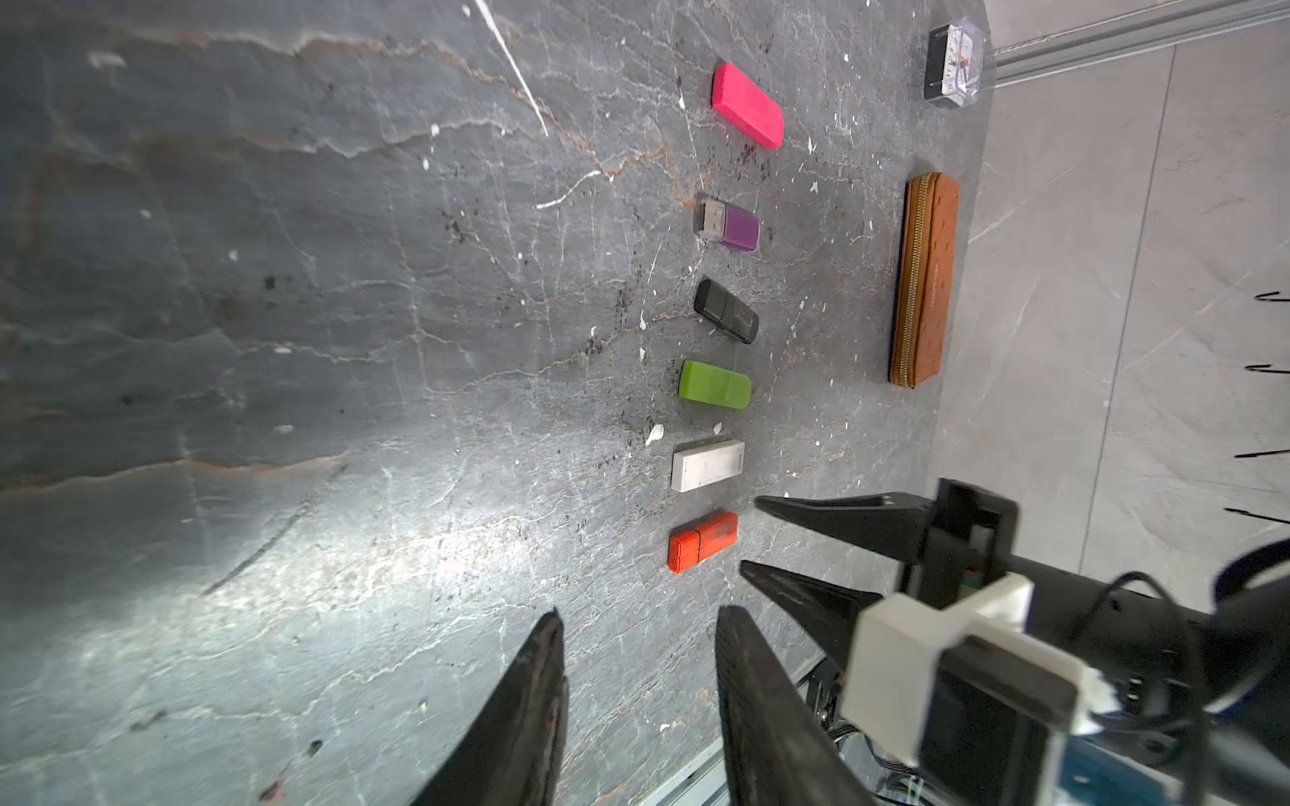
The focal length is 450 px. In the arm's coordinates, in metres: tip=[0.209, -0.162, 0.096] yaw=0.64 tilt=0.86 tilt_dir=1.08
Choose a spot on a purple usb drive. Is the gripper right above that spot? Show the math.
Purple usb drive: at (732, 225)
Spot straight below the gripper: (464, 520)
Offset right in the image ≈ 0.137 m
Offset up in the image ≈ 0.106 m
Image right, in the arm's axes = (cos(yaw), sin(yaw)) = (cos(0.64), sin(0.64)) = (0.802, 0.597)
Image up, in the arm's axes = (-sin(yaw), cos(yaw)) = (-0.597, 0.802)
Move = offset right · image right + offset up · image up = 0.137 · (0.802, 0.597) + 0.106 · (-0.597, 0.802) = (0.047, 0.167) m
Goal = tip + move = (0.209, -0.162) + (0.047, 0.167) = (0.256, 0.005) m
Distance to move = √(0.047² + 0.167²) = 0.173 m
Lined up (within 0.02 m)? 0.173 ≥ 0.02, so no
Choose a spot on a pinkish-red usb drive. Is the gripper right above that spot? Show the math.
Pinkish-red usb drive: at (741, 102)
Spot straight below the gripper: (464, 520)
Offset right in the image ≈ 0.140 m
Offset up in the image ≈ 0.159 m
Image right, in the arm's axes = (cos(yaw), sin(yaw)) = (cos(0.64), sin(0.64)) = (0.802, 0.597)
Image up, in the arm's axes = (-sin(yaw), cos(yaw)) = (-0.597, 0.802)
Move = offset right · image right + offset up · image up = 0.140 · (0.802, 0.597) + 0.159 · (-0.597, 0.802) = (0.017, 0.211) m
Goal = tip + move = (0.209, -0.162) + (0.017, 0.211) = (0.226, 0.049) m
Distance to move = √(0.017² + 0.211²) = 0.212 m
Lined up (within 0.02 m)? 0.212 ≥ 0.02, so no
